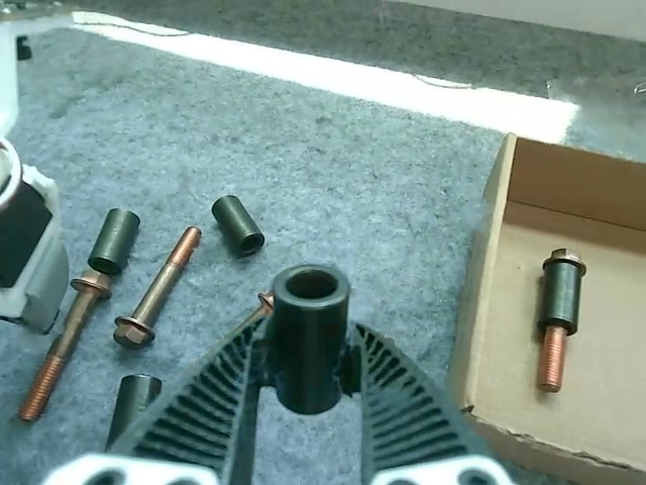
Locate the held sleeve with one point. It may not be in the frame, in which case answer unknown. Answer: (309, 303)
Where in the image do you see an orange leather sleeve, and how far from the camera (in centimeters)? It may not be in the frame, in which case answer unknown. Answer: unknown
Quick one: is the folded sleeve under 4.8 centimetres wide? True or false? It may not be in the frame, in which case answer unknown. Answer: unknown
